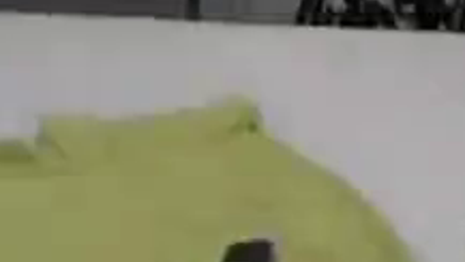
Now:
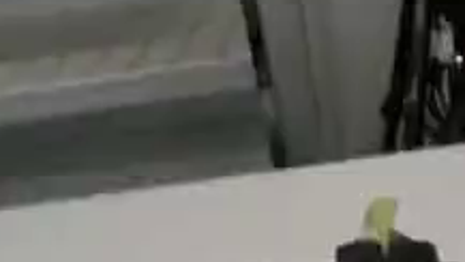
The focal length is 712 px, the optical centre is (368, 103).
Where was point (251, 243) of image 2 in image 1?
[174, 50]
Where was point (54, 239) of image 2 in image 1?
[48, 32]
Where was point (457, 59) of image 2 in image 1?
[344, 8]
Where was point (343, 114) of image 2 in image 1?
hidden
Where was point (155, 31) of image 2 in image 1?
out of view
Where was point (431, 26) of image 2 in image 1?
out of view
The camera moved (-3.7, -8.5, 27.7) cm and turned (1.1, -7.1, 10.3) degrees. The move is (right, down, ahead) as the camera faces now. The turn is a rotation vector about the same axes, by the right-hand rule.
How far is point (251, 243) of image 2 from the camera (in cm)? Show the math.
Same point in image 1: (174, 50)
Lens distortion: small
With the camera's turn undone = (174, 50) rotated by (-1.1, 7.1, -10.3) degrees = (261, 92)
Shift in y = 92 - 243 = -151 px
Pixels from centre = 92 - 103 = -11 px
Depth = (focal length * move down - pixels from centre * move ahead) / shift = (712 * (-8.5) - (-11) * 27.7) / (-151) = (-6052 - (-304.7)) / (-151) = -5747.3 / (-151) = 38.1 cm
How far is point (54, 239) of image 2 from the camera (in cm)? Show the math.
Same point in image 1: (48, 32)
Lens distortion: small
With the camera's turn undone = (48, 32) rotated by (-1.1, 7.1, -10.3) degrees = (143, 97)
Shift in y = 97 - 239 = -142 px
Pixels from centre = 97 - 103 = -6 px
Depth = (focal length * move down - pixels from centre * move ahead) / shift = (712 * (-8.5) - (-6) * 27.7) / (-142) = (-6052 - (-166.2)) / (-142) = -5885.8 / (-142) = 41.4 cm
